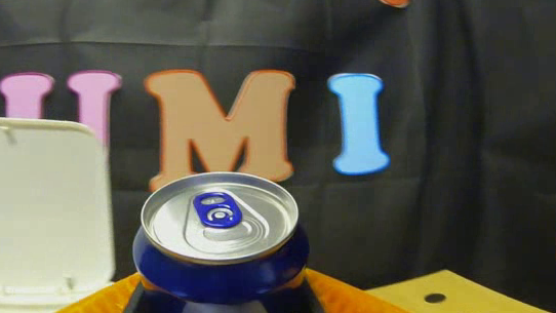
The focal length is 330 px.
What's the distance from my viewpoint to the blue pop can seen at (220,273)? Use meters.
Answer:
0.098 m.
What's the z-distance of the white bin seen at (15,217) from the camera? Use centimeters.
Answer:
21.4 cm.
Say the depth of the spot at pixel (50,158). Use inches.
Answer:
9.0 in.
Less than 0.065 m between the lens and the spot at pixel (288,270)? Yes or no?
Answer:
No.
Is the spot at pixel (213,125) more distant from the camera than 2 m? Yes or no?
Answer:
No.
